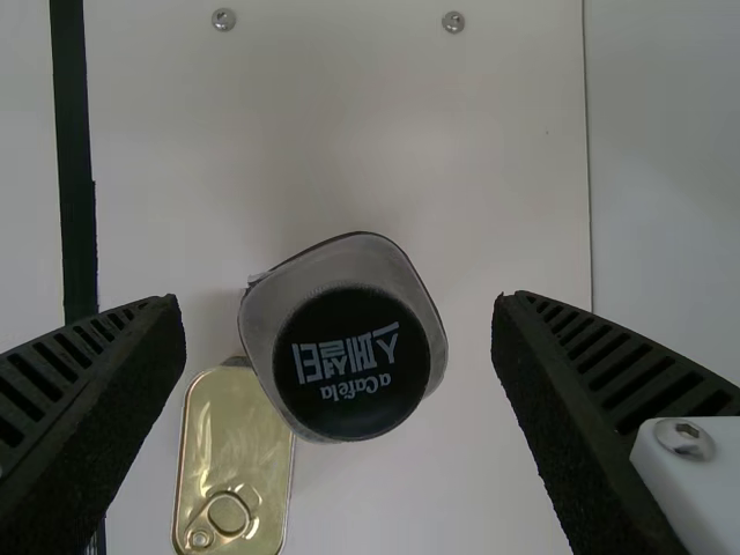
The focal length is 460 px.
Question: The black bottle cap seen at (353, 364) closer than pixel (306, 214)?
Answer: yes

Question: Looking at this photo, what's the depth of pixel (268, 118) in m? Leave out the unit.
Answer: 0.271

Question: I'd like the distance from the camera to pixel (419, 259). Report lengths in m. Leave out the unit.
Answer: 0.279

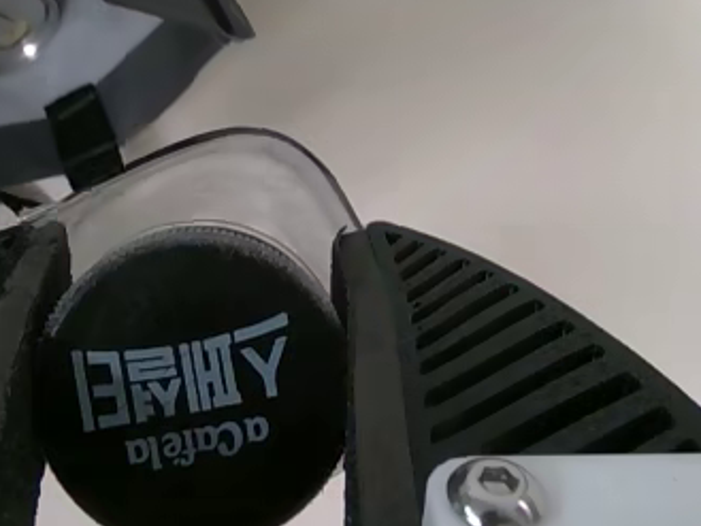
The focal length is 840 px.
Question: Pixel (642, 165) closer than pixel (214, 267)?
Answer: no

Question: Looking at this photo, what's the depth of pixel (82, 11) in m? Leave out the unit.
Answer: 0.361

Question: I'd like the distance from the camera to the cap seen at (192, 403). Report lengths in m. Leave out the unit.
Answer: 0.098

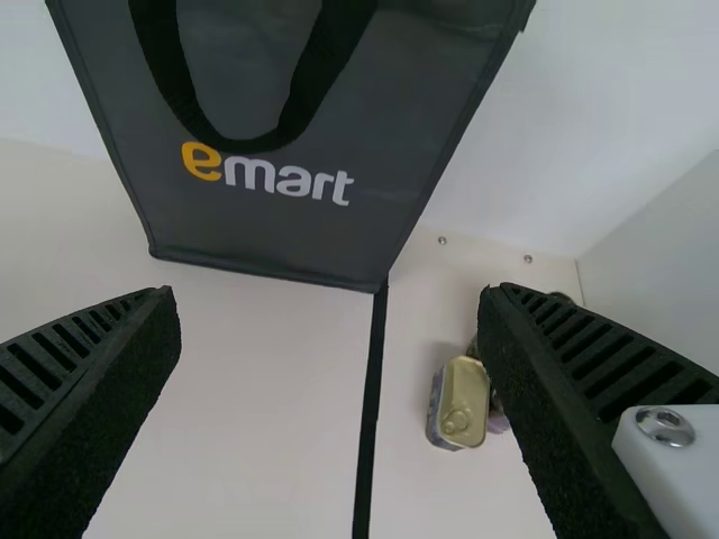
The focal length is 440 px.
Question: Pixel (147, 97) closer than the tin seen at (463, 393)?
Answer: yes

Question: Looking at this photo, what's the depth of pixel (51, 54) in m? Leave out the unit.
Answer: 0.474

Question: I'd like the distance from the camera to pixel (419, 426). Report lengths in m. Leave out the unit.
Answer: 0.516

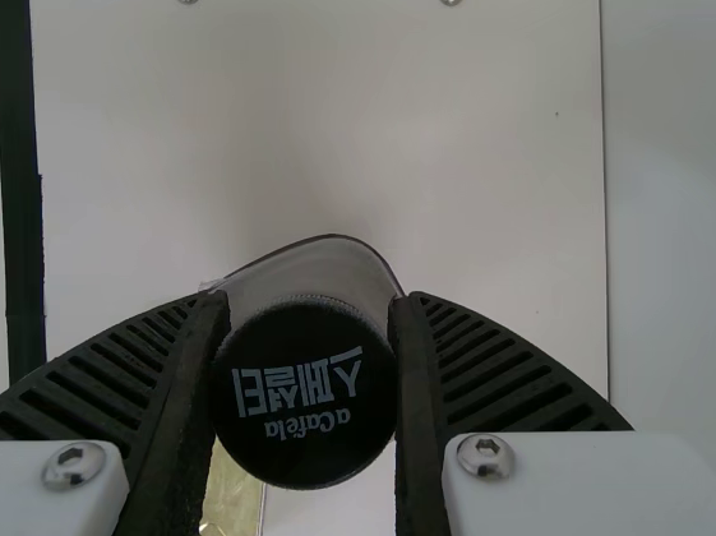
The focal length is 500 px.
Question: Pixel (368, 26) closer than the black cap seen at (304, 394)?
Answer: no

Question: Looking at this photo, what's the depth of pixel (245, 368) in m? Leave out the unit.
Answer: 0.092

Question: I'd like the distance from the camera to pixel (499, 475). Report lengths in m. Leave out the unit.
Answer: 0.061

